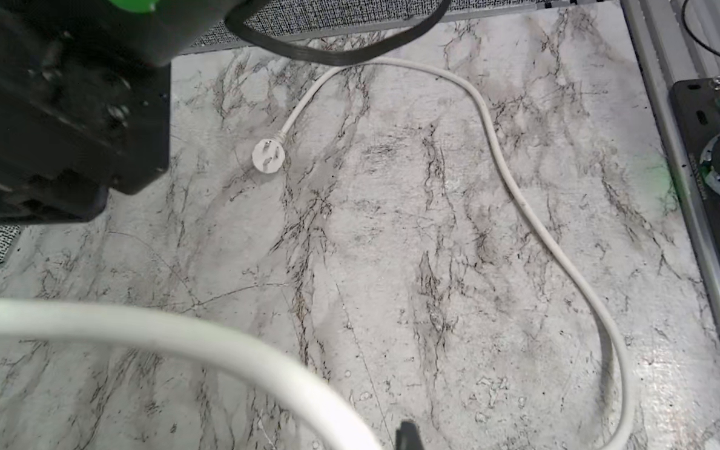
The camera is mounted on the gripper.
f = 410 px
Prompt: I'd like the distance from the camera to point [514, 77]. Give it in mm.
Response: Approximately 428 mm.

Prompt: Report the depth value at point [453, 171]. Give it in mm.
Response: Looks like 395 mm.

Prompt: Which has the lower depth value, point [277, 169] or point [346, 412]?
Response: That's point [346, 412].

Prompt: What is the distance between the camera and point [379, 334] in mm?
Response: It's about 342 mm away.

